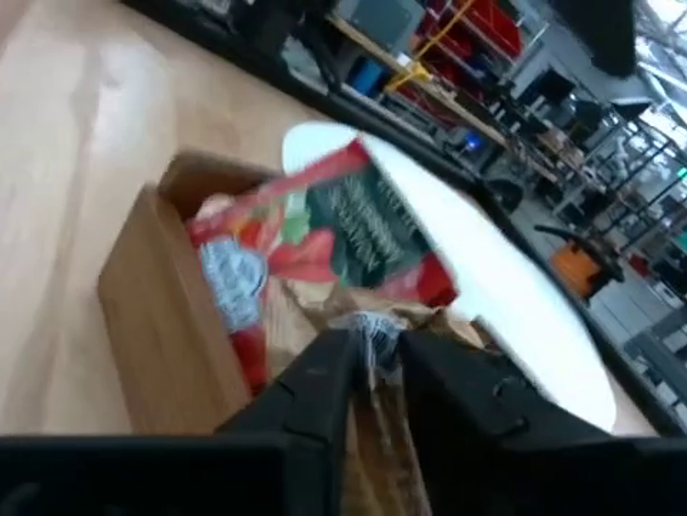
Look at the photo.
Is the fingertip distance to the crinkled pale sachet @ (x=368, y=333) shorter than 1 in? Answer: yes
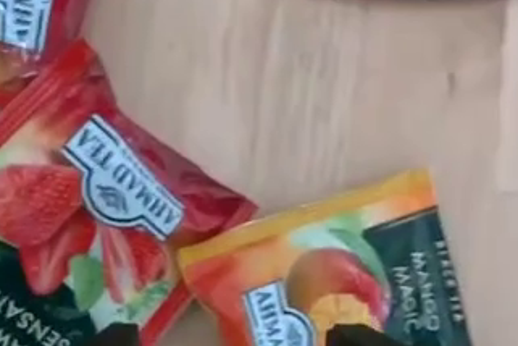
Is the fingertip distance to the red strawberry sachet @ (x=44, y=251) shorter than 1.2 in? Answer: no
